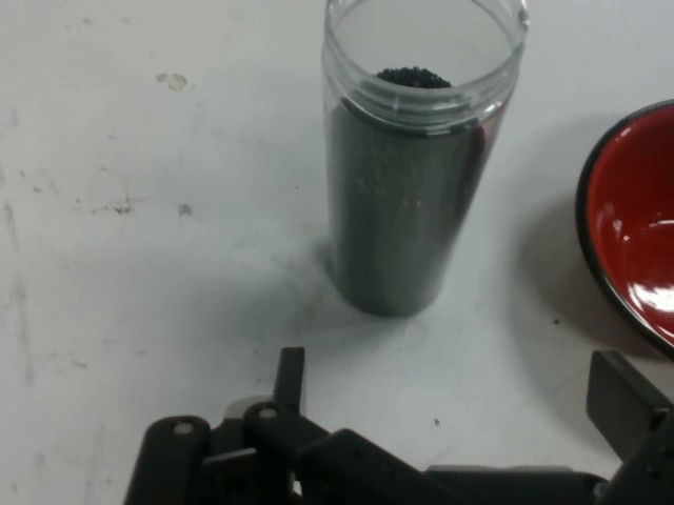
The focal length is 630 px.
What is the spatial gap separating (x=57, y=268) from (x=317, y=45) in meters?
0.214

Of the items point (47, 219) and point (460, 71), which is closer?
point (460, 71)

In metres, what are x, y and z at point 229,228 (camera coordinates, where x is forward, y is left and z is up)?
(0.362, 0.062, 0.013)

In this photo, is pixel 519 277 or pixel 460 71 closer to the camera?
pixel 460 71

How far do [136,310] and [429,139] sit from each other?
205 millimetres

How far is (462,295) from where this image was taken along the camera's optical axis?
342mm

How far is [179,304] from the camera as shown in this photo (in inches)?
13.46

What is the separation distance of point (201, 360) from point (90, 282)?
78 millimetres

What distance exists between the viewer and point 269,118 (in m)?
0.396

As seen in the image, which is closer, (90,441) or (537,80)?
(90,441)

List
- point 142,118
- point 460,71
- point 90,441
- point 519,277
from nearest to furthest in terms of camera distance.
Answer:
point 460,71 → point 90,441 → point 519,277 → point 142,118

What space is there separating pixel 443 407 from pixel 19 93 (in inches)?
12.68

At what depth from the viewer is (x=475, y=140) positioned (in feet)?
0.696

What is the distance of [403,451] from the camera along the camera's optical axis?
1.007 feet

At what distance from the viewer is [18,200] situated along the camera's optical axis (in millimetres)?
371

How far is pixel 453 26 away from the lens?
0.211m

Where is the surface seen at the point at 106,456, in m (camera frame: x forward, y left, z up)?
(0.308, 0.110, -0.098)

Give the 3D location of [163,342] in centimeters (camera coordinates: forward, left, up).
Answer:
(33.3, 9.0, -4.7)

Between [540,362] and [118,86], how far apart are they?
30.2 cm

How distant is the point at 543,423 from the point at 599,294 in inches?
3.10

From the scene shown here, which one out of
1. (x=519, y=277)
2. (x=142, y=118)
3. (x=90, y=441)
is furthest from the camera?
(x=142, y=118)

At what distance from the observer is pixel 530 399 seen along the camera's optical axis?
1.042ft

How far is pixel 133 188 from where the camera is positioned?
0.374m
